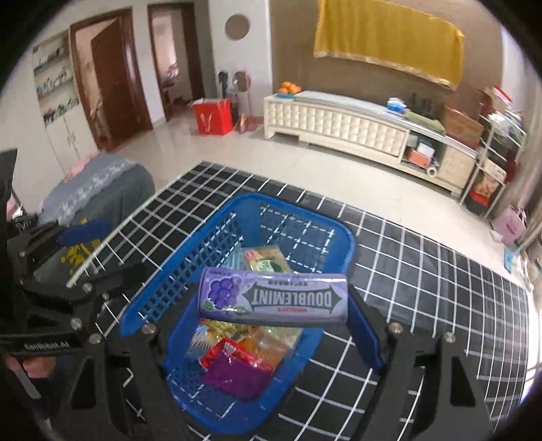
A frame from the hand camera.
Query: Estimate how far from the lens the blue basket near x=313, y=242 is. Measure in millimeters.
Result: 288 mm
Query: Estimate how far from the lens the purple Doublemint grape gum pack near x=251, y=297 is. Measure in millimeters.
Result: 105 mm
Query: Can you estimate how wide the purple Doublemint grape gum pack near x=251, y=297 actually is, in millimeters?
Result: 28 mm
